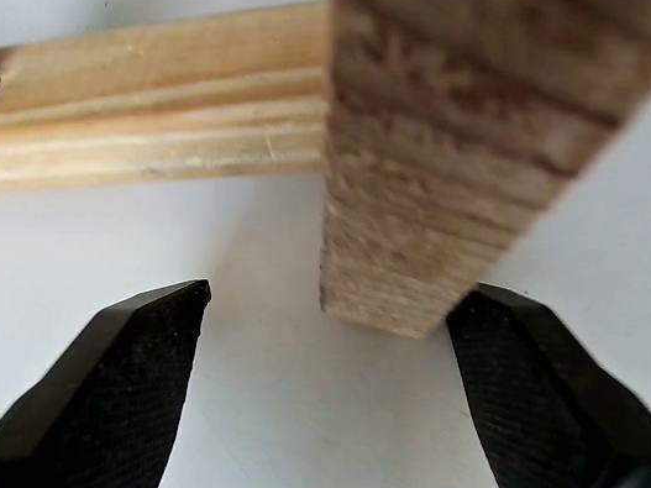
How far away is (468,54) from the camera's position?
0.123 feet

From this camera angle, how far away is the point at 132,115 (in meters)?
0.10

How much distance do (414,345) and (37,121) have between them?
0.12 metres

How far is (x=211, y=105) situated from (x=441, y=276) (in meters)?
0.07

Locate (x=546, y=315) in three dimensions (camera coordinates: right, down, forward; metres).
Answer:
(0.039, 0.013, 0.067)

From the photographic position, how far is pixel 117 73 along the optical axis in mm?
106

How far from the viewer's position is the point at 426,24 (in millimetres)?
36

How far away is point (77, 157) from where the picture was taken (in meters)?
0.11

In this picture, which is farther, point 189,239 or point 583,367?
point 189,239

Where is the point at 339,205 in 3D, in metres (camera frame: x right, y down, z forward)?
(0.002, -0.006, 0.058)

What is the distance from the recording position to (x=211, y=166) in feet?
0.34

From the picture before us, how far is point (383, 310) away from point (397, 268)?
0.061 ft

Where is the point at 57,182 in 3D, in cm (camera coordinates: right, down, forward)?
(-8.2, -1.9, 11.3)

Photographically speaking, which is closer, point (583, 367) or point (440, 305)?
point (583, 367)

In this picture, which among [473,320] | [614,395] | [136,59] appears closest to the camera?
[614,395]

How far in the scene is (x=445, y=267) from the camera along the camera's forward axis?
6.8 cm

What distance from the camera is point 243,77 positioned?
99mm

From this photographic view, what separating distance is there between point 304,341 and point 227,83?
7.0 cm

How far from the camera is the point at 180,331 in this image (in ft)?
0.27

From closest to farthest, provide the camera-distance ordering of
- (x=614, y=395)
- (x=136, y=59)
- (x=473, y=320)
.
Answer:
(x=614, y=395)
(x=473, y=320)
(x=136, y=59)

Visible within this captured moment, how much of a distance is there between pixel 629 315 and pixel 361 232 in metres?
0.08

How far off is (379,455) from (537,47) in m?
0.08
